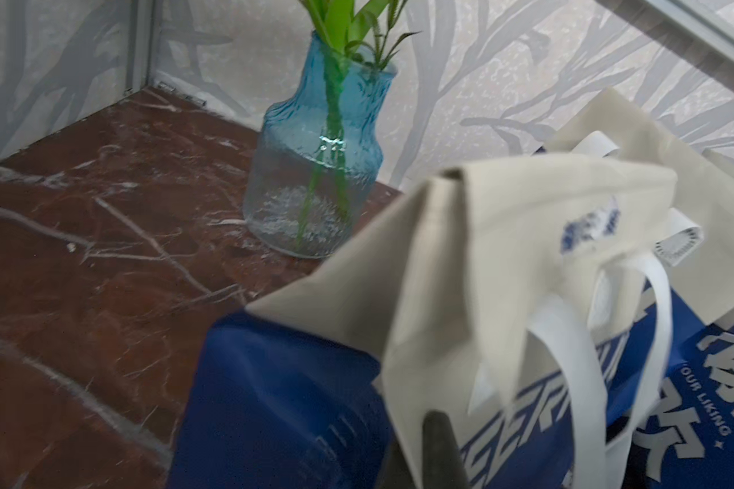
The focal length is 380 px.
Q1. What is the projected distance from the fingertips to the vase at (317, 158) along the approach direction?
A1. 27.7 centimeters.

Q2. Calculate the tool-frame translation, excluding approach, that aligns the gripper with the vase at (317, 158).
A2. Left by 9.8 centimeters, down by 2.8 centimeters.

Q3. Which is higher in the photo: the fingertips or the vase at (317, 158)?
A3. The vase at (317, 158).

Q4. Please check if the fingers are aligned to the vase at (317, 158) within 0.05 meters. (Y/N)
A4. N.

